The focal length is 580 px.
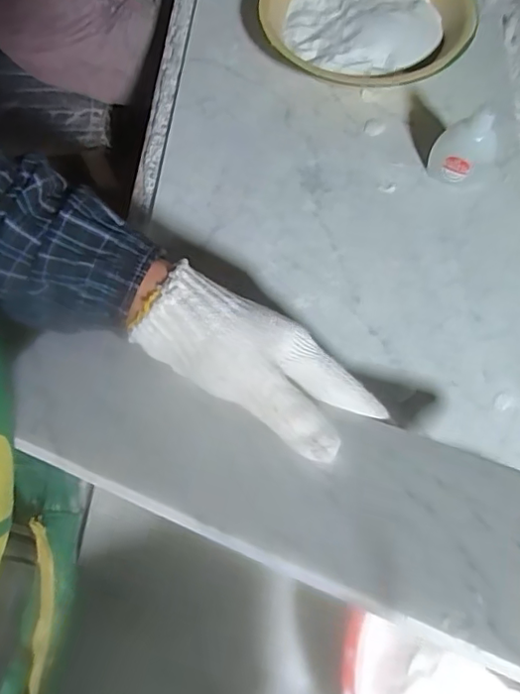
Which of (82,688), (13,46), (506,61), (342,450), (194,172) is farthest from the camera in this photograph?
(13,46)

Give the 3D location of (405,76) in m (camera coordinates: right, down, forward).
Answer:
(0.124, -0.231, 0.480)

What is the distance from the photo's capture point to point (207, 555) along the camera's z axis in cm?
37.6

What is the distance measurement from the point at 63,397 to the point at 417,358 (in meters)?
0.248

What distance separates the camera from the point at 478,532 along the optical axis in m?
0.308

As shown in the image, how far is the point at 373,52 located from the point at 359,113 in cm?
5.4

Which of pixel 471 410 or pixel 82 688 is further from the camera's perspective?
pixel 471 410

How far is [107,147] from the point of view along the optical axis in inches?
28.00

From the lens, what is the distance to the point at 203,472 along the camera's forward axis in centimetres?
31.5

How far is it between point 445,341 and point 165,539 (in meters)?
0.236

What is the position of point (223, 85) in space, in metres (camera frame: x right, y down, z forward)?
(-0.034, -0.246, 0.514)

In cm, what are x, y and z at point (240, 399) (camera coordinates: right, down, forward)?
(-1.2, 2.6, 32.4)

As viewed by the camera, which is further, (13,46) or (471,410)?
(13,46)

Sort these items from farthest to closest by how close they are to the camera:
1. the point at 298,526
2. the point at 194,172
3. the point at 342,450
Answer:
1. the point at 194,172
2. the point at 342,450
3. the point at 298,526

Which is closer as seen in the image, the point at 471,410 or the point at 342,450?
the point at 342,450

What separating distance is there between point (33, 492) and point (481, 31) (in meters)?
0.561

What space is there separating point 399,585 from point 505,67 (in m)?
0.478

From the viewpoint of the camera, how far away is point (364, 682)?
0.341m

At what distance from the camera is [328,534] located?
11.78 inches

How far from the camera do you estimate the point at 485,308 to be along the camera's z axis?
0.446 meters

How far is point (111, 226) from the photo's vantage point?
12.52 inches

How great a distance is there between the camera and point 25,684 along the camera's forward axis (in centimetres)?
30.2

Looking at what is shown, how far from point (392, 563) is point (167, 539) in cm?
15.0
